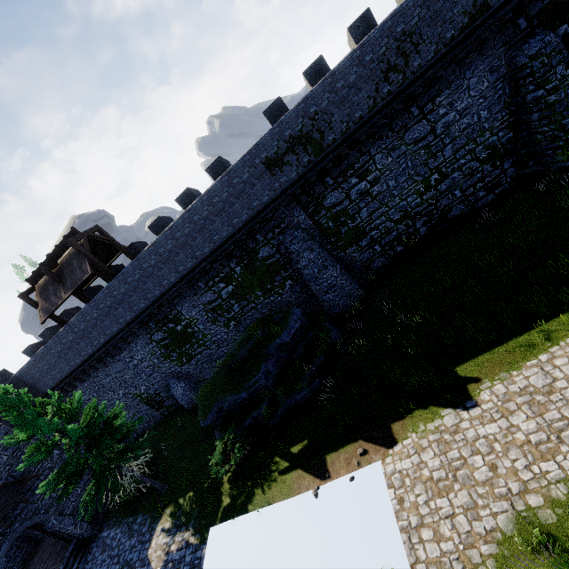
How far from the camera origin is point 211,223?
51.7 ft

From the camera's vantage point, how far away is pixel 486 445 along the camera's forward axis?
318 inches

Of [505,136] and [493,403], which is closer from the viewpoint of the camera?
[493,403]

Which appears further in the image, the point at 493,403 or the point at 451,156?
the point at 451,156

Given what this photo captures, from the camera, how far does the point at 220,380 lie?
647 inches

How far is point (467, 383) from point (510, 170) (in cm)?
1212

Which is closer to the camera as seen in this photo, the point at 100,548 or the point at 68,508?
the point at 100,548

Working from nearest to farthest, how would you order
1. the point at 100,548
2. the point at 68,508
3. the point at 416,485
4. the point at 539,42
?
the point at 416,485 < the point at 539,42 < the point at 100,548 < the point at 68,508

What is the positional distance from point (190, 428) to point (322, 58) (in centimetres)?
2434

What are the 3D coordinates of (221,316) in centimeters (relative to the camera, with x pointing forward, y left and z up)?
(1942, 428, -222)

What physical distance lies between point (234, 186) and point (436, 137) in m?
10.4

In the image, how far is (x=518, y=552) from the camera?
6.37 meters

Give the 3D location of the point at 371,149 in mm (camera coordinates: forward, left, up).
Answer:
(14438, -4399, 6835)

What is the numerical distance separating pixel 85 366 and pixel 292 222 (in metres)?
18.7

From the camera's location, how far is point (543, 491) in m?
6.77

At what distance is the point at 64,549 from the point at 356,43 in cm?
3536

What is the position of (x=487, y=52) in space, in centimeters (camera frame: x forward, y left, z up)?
(1240, -885, 1013)

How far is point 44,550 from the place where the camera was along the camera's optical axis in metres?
20.0

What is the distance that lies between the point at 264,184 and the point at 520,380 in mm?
13072

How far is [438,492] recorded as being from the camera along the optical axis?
806cm

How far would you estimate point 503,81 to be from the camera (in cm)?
1308

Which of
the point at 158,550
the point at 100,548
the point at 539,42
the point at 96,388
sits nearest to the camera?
the point at 539,42

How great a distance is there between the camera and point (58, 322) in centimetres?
2003
